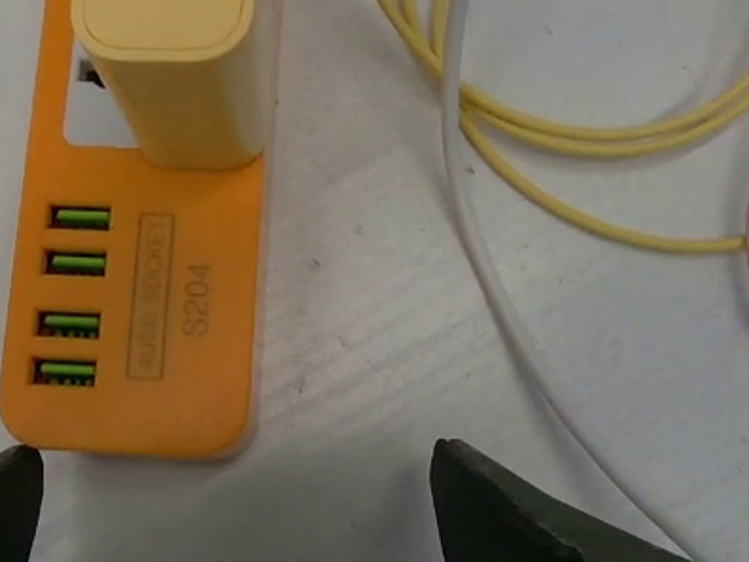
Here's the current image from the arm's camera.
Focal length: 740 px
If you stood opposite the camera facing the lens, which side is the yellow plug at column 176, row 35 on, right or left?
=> Right
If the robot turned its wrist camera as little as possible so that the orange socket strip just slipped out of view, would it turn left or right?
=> Right
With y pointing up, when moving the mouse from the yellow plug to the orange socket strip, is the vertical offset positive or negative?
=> Negative
